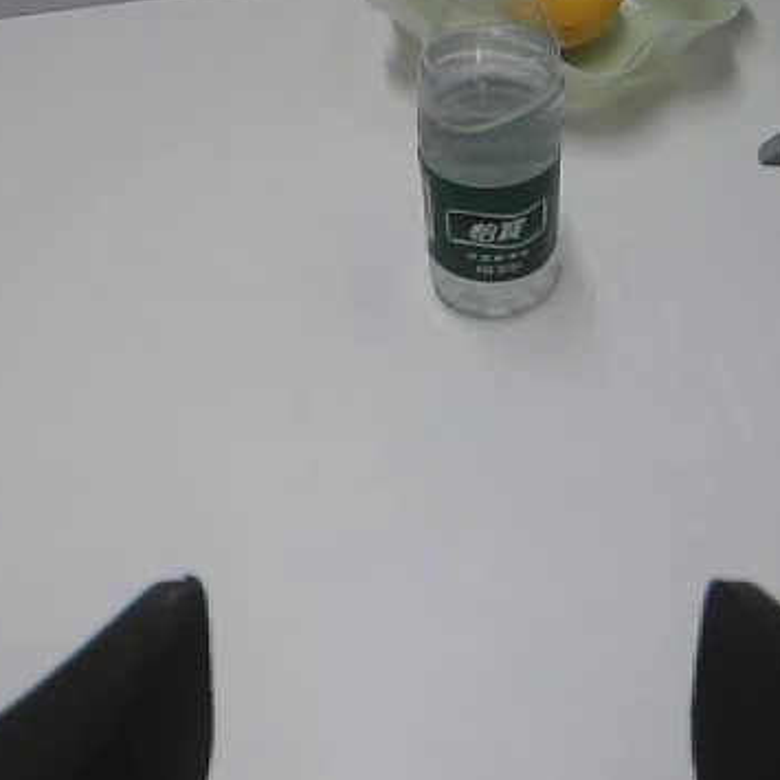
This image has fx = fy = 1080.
The lateral correction needed for the bottle is to the right.
Only counting the approach direction, the bottle is forward of the fingertip plane by 12 inches.
